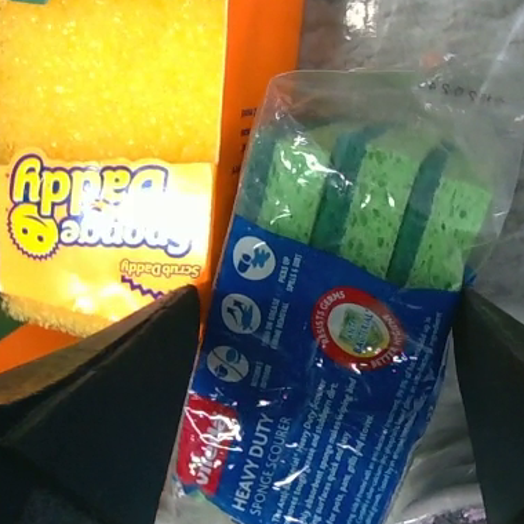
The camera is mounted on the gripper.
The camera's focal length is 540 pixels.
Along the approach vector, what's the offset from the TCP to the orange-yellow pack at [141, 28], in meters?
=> About 0.044 meters.
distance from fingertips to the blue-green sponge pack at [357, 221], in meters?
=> About 0.031 meters.
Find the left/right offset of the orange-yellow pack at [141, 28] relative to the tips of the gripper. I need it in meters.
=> Left 0.045 meters.
